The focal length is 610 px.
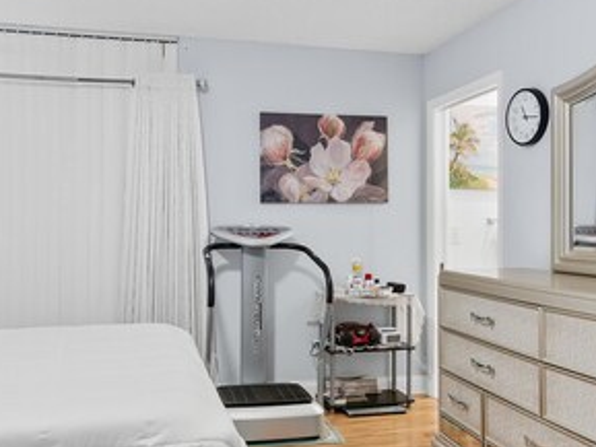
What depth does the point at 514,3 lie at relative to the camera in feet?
12.0

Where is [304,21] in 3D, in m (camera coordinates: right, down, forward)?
(0.04, -1.29, 3.96)

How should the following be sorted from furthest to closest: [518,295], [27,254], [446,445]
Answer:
[27,254], [446,445], [518,295]

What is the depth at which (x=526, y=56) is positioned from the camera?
3551mm

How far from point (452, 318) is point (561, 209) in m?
0.75

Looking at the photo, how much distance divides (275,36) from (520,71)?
1637mm

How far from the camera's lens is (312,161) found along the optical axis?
14.7ft

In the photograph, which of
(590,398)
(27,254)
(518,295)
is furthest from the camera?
(27,254)

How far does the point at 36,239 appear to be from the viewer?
3.95 m

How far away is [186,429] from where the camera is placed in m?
1.54

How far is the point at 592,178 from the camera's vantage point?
2.84 m

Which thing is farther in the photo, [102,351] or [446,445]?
[446,445]

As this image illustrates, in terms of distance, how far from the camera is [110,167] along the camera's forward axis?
13.4 feet

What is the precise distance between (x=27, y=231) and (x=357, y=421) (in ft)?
8.16

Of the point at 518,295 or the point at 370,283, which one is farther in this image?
the point at 370,283

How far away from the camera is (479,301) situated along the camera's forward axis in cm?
279

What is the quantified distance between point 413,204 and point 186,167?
1.75 metres

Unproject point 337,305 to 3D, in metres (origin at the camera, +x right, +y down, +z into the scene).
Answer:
(0.28, 0.61, 4.50)

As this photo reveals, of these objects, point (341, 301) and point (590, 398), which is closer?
point (590, 398)

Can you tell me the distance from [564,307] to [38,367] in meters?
1.86

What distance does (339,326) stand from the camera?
430 cm

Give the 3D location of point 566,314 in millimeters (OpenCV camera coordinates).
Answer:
(971, 332, 2239)

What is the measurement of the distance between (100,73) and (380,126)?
2026 millimetres
